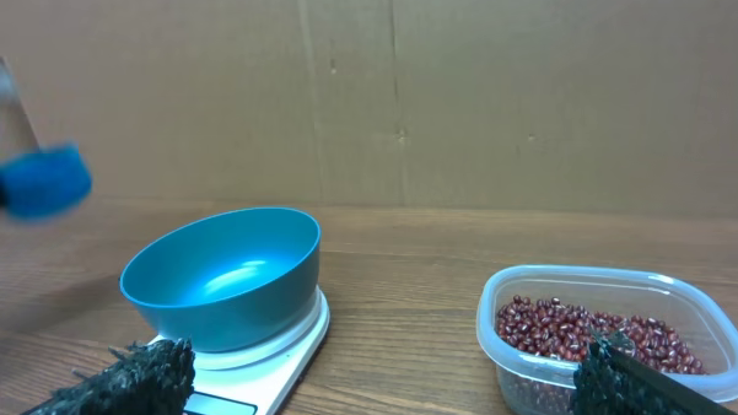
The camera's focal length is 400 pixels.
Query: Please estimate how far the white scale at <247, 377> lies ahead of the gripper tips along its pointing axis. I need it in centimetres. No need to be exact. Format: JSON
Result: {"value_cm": 16}
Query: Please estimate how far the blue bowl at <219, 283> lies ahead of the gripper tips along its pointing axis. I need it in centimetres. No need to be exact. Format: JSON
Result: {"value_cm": 27}
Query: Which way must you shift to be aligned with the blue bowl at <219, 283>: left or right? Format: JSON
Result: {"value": "left"}
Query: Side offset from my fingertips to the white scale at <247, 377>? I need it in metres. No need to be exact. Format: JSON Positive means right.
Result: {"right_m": -0.11}
